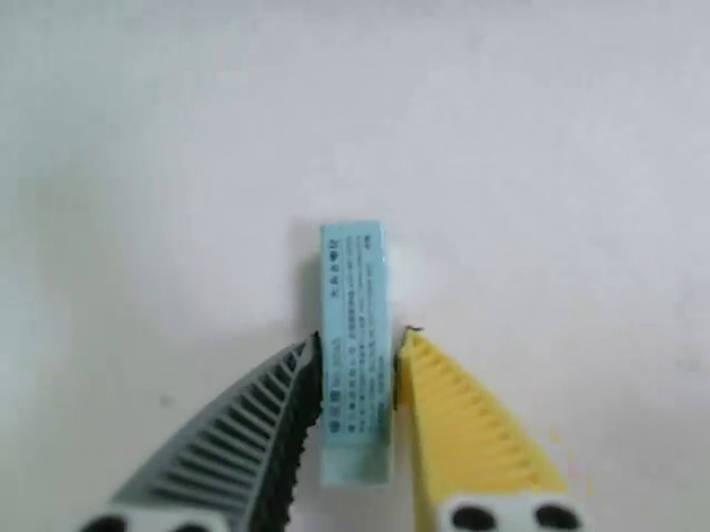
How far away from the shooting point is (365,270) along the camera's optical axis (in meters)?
0.127

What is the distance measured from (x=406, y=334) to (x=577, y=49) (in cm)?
10.1

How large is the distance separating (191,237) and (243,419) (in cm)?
7.5

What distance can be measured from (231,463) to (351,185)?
0.297ft

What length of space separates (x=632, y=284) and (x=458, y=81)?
0.079 meters

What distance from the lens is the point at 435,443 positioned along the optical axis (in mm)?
93

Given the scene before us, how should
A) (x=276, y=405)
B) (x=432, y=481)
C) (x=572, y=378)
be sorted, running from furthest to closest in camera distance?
(x=572, y=378) > (x=276, y=405) > (x=432, y=481)

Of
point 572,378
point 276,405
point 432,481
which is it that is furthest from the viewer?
point 572,378

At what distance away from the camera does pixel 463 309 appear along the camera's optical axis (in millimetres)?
147

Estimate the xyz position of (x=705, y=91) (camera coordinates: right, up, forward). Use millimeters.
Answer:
(102, 51, 145)

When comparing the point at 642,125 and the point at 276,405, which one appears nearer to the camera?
the point at 276,405

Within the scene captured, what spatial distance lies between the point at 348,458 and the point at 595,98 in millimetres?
124

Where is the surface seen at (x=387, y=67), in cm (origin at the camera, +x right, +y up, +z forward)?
(1.0, 6.3, 15.8)

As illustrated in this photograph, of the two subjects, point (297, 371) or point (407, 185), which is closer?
point (297, 371)

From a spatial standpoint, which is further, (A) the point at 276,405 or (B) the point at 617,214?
(B) the point at 617,214

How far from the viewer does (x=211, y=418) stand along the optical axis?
3.97 inches

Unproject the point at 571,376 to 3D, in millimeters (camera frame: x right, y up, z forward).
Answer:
(61, -31, 142)

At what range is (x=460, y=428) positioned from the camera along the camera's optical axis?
97mm

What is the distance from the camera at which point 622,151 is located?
5.79 inches

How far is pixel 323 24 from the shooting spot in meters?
0.162

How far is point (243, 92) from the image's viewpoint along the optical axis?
16.2 centimetres

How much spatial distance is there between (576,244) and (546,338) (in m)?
0.029

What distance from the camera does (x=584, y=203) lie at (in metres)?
0.147
